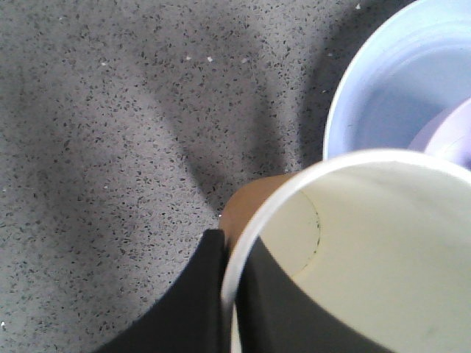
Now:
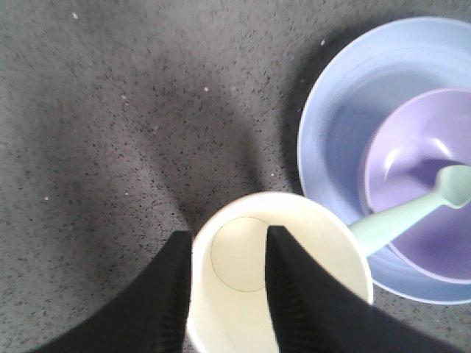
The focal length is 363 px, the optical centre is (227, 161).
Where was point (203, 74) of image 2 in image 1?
[206, 39]
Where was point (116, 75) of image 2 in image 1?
[94, 34]
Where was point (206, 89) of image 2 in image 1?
[210, 59]
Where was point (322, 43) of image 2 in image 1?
[357, 7]
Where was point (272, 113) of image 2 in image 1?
[291, 94]
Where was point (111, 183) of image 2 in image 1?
[87, 174]
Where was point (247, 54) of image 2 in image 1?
[264, 15]
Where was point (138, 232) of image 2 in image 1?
[120, 234]
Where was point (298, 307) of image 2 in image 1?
on the gripper
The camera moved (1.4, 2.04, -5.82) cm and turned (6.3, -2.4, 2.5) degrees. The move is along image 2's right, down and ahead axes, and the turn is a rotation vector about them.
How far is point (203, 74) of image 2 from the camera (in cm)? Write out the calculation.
Same point in image 1: (206, 39)
Lens distortion: small
Corrected for the turn = (206, 39) rotated by (-6.3, 2.4, -2.5) degrees = (217, 83)
Shift in x = 217 - 203 = 14 px
Pixels from centre = 217 - 227 = -10 px
Depth = (focal length * move right - pixels from centre * move ahead) / shift = (363 * 1.4 - (-10) * (-5.82)) / 14 = (508.2 - 58.2) / 14 = 450 / 14 = 32.1 cm
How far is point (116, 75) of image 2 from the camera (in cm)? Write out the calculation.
Same point in image 1: (94, 34)
Lens distortion: small
Corrected for the turn = (94, 34) rotated by (-6.3, 2.4, -2.5) degrees = (110, 84)
Shift in y = 84 - 75 = 9 px, too small to triangulate
Estimated depth ≈ 30.9 cm
